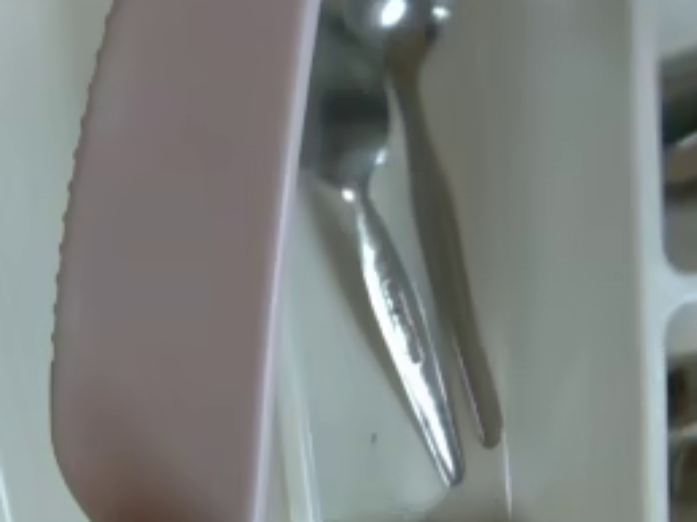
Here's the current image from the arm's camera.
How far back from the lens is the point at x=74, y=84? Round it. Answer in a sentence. The camera's distance to the point at x=74, y=84 comes out to 20 cm.
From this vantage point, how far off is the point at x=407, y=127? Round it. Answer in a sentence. The picture puts the point at x=407, y=127 at a depth of 23 cm.
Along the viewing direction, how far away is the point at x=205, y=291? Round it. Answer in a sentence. Seen from the camera, the point at x=205, y=291 lies at a depth of 8 cm.
